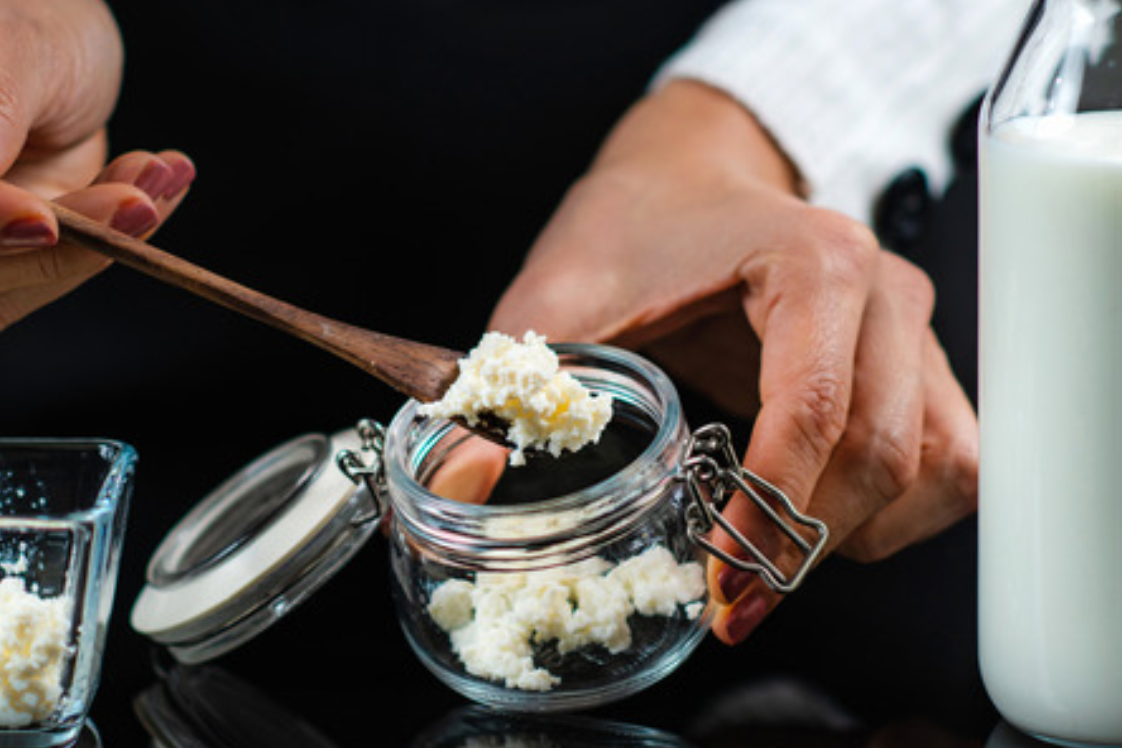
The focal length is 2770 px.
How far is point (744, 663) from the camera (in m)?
0.740
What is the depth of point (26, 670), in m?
0.684
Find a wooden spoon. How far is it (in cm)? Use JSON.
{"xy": [140, 256], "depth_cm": 72.3}
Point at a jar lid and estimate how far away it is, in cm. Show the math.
Pixel: (256, 549)
Endpoints: (150, 638), (360, 446)
Span in the image = sqrt((360 - 150)^2 + (638 - 446)^2) = 285 px
Real span ≈ 7.4 cm
Distance from the camera = focal length * real span / span in the image = 2770 * 7.4 / 285 = 71.9 cm
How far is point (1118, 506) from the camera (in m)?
0.629
